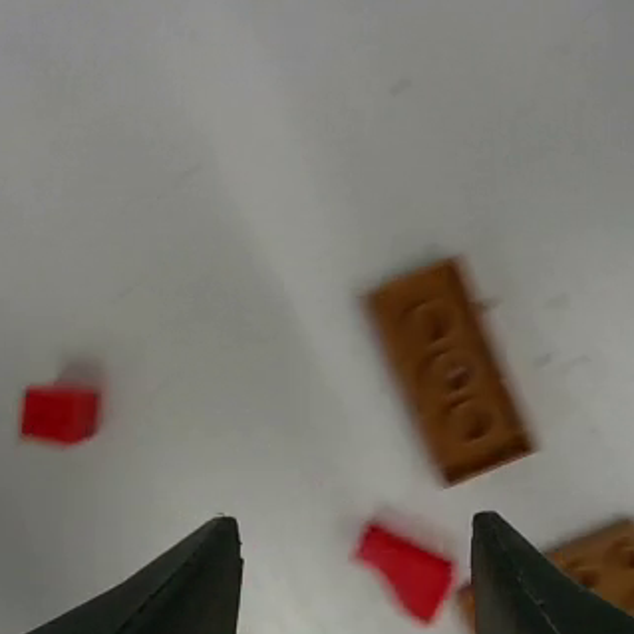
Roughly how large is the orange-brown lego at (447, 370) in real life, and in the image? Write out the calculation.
Real size ≈ 6.3 cm
Edges: (409, 276), (487, 469)
Size in pixels = √((487 - 409)² + (469 - 276)²) = 208 px
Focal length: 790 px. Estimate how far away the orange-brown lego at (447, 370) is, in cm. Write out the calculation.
Distance = focal length × real size / size in pixels = 790 × 6.3 / 208 = 23.9 cm
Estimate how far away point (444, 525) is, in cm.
25.5
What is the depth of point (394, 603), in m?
0.260
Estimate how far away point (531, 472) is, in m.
0.252
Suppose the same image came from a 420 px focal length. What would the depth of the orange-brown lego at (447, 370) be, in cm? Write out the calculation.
Distance = focal length × real size / size in pixels = 420 × 6.3 / 208 = 12.7 cm
